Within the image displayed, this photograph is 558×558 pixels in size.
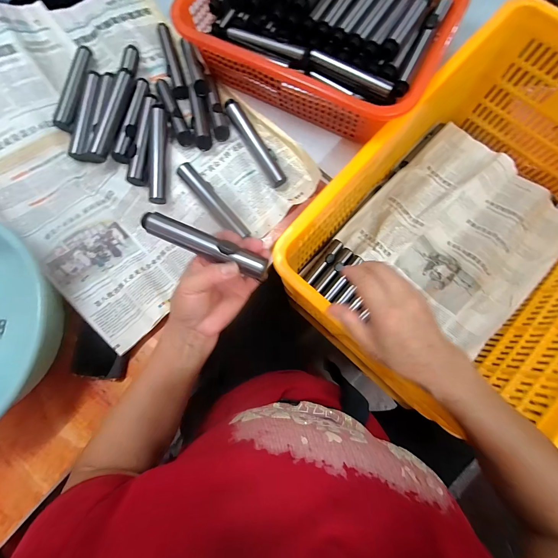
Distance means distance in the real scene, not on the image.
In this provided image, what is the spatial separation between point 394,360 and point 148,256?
14.96 inches

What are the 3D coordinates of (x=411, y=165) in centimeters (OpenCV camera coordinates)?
(30.9, -26.5, 66.0)

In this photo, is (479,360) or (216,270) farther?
(479,360)

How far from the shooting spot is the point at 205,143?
0.429m

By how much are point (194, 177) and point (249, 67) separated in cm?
19.2

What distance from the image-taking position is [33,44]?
468mm

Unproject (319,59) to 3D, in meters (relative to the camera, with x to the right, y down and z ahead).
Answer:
(0.065, -0.353, 0.454)

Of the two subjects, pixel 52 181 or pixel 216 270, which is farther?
pixel 52 181

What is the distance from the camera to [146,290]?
41.7 centimetres

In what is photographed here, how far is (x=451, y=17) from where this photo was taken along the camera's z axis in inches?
16.61

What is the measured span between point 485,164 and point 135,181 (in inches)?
27.81

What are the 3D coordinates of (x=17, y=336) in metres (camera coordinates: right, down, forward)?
(-0.413, 0.091, 0.445)

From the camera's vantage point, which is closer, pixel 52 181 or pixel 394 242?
pixel 52 181

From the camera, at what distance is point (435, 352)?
0.831 ft

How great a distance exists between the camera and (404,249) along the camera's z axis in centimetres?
60.9

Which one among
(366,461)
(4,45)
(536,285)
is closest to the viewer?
(366,461)

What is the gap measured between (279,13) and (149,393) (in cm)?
57.9

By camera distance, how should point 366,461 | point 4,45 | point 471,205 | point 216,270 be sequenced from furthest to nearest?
point 471,205
point 4,45
point 216,270
point 366,461

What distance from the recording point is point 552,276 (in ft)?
1.859

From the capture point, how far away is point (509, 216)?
0.615 meters

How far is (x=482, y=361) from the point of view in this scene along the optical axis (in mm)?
549

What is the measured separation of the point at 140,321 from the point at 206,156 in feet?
0.897

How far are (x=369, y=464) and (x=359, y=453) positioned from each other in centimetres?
1.0
